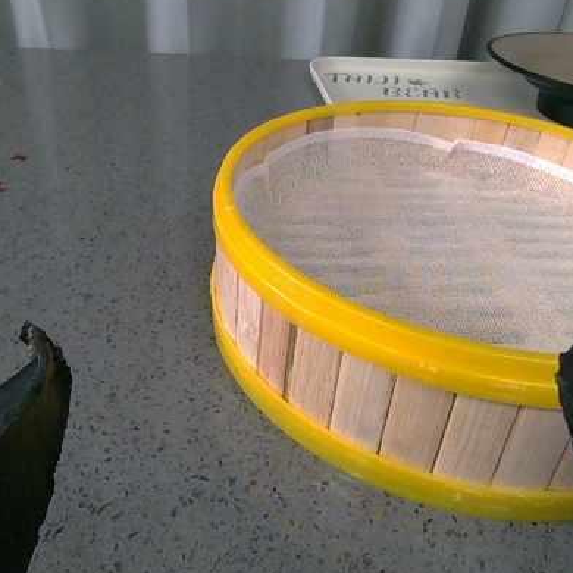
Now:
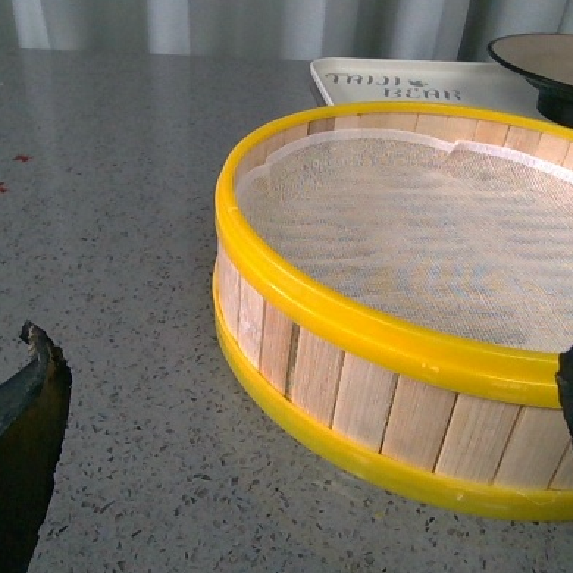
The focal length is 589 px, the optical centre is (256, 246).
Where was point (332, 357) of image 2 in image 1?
[330, 358]
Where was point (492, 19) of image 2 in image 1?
[492, 18]
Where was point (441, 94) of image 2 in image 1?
[440, 93]
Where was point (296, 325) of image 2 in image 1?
[293, 325]
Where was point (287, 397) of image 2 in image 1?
[284, 397]
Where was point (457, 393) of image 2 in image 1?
[455, 393]
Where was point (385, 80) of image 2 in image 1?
[384, 79]
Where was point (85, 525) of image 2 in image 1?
[82, 526]
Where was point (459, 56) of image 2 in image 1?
[458, 55]
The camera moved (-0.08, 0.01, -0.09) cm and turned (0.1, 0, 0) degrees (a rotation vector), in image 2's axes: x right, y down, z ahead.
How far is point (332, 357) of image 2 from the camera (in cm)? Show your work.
Same point in image 1: (330, 358)
Lens distortion: small
Corrected for the turn = (330, 358) rotated by (-0.1, 0, 0) degrees = (330, 359)
Shift in x = 330 − 332 = -2 px, too small to triangulate
Depth ≈ 19.0 cm
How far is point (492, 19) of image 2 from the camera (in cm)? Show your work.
Same point in image 1: (492, 18)
Lens distortion: small
Corrected for the turn = (492, 18) rotated by (-0.1, 0, 0) degrees = (492, 19)
Shift in x = 492 − 492 = 0 px, too small to triangulate
Depth ≈ 68.7 cm
